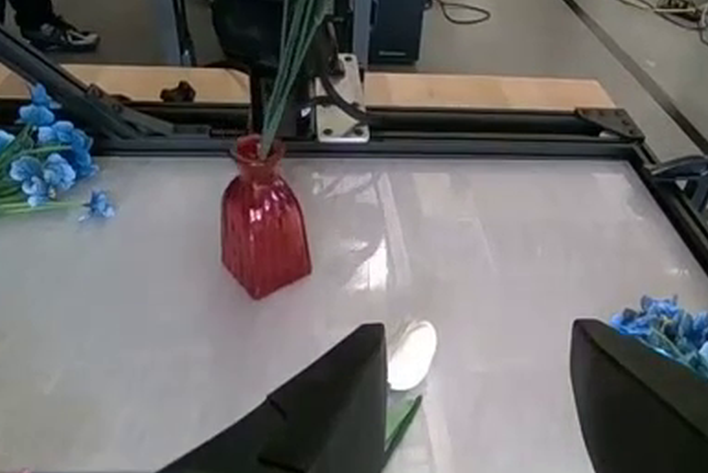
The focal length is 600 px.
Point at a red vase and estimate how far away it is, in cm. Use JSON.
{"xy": [263, 232], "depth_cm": 42.7}
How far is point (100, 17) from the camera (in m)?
2.54
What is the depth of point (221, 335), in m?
0.42
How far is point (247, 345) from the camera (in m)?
0.41
